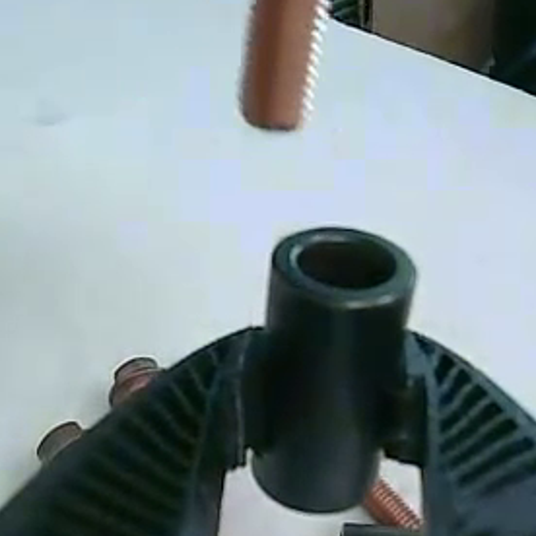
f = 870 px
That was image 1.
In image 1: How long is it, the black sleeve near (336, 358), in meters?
0.042 meters
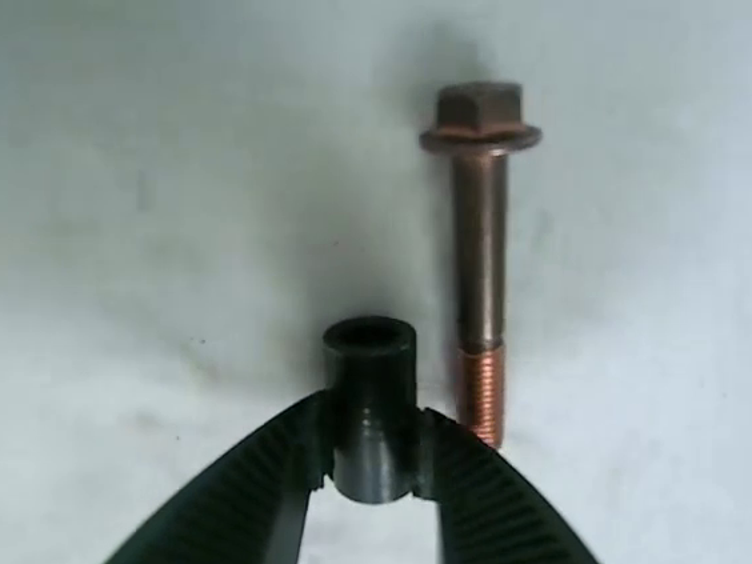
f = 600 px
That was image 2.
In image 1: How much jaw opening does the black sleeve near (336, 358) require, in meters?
0.020 meters
